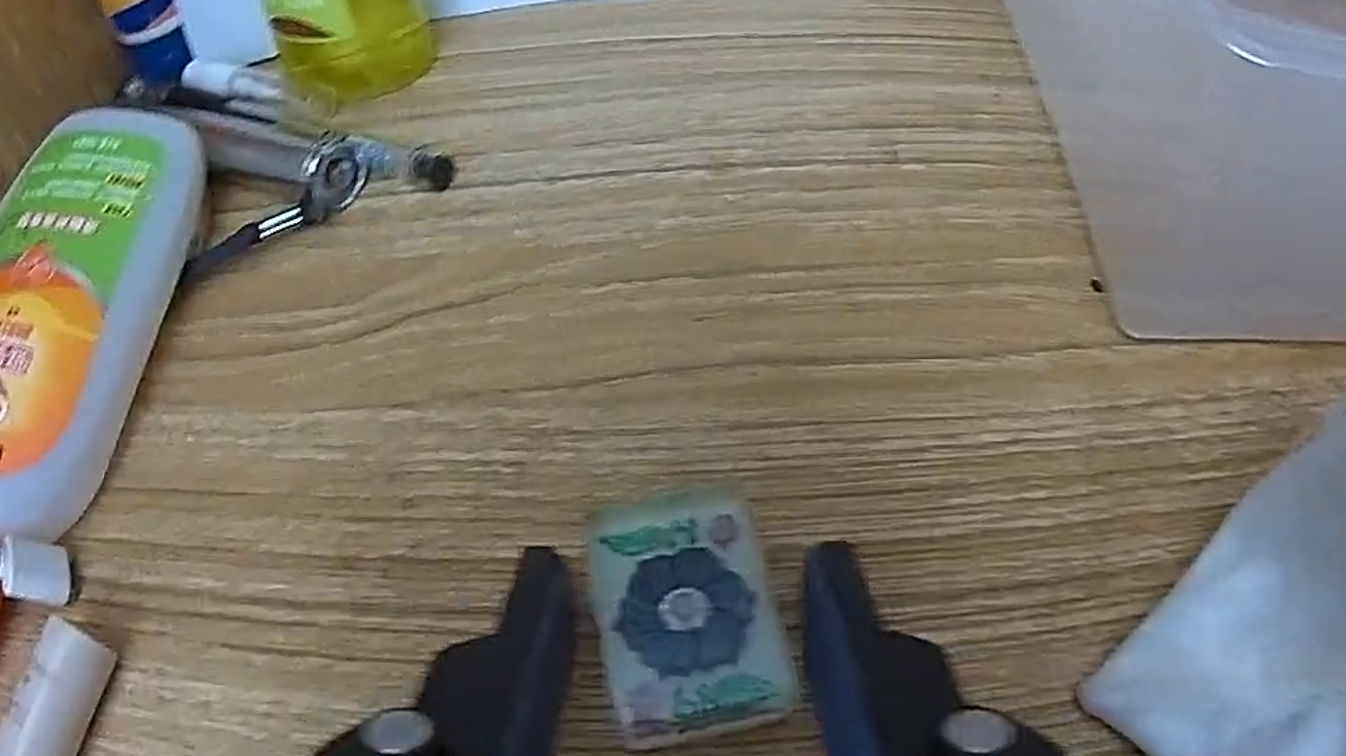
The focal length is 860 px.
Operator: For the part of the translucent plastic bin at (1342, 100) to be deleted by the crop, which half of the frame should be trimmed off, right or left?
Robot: Right.
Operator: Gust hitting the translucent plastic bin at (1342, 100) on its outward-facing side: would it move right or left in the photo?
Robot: Left.
